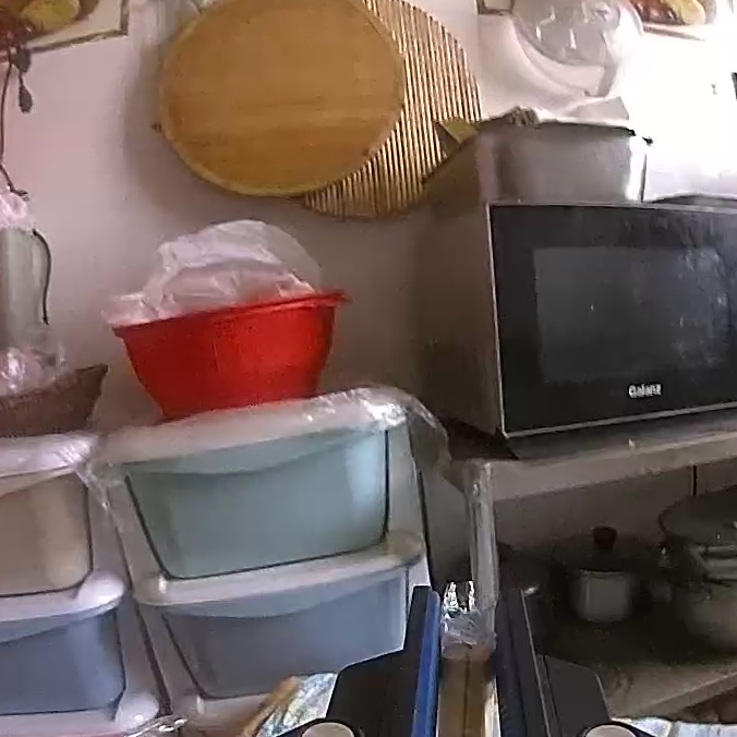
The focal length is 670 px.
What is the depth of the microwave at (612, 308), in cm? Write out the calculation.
True span ≈ 25.4 cm
Opposite edges: (610, 204), (616, 422)
Span in the image = √((616 − 610)² + (422 − 204)²) = 218 px
Distance from the camera = focal length × true span / span in the image = 670 × 25.4 / 218 = 78.1 cm
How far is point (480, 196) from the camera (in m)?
0.737
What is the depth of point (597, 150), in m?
0.709
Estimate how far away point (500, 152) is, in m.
0.704
